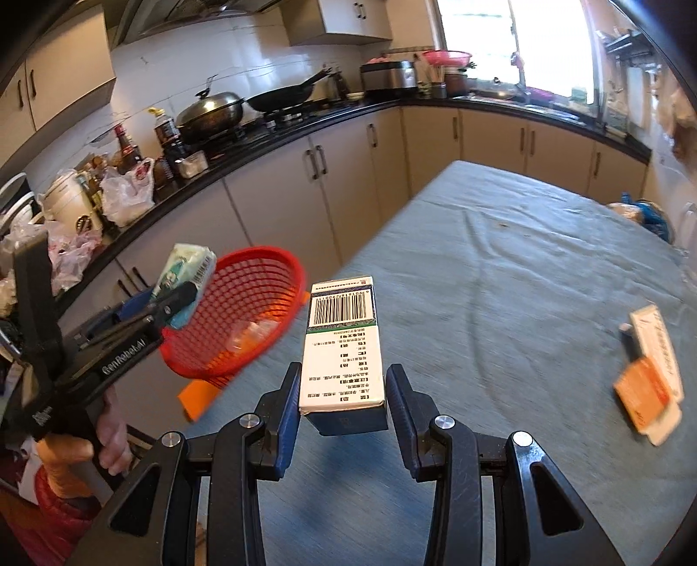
How far off is pixel (464, 112) from whoever took this picture? No need to be exact.
=> 1.04 metres
How far away does pixel (384, 441) sit from the point where this was shot? No need to be exact.
=> 0.17 metres
quick check: pixel (198, 296) or pixel (160, 198) closer to cam?
=> pixel (198, 296)
Is pixel (313, 305) more remote from the camera than pixel (353, 156)? Answer yes or no.
=> no
